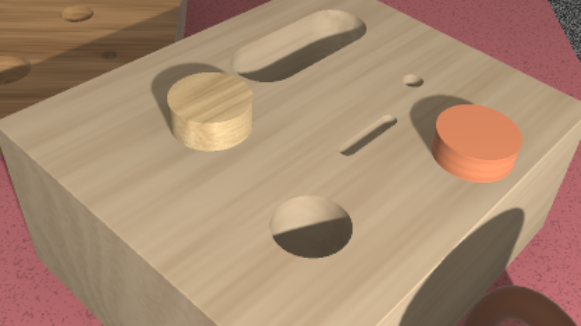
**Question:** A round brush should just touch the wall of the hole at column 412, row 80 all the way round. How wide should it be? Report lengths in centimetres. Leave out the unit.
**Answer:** 1.0

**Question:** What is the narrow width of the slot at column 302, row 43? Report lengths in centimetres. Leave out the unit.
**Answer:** 3.1

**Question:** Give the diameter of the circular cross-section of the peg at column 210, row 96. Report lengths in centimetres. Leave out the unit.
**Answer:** 3.2

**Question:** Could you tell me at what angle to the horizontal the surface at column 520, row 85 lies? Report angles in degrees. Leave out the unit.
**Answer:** 0

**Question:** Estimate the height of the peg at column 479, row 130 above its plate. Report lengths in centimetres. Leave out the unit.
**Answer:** 1.1

